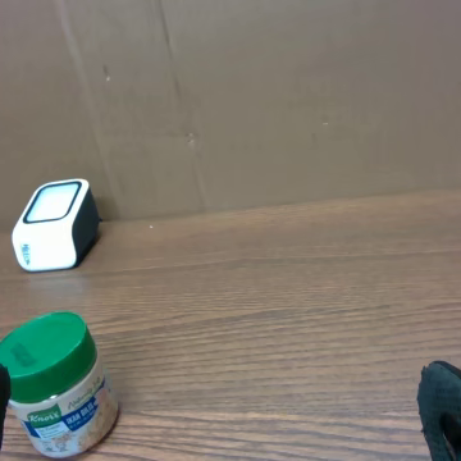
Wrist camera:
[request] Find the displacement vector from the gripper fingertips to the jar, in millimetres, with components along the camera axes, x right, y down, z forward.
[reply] (-105, 77, 178)
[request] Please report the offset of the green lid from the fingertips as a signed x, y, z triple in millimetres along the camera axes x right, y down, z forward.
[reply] (-117, 49, 183)
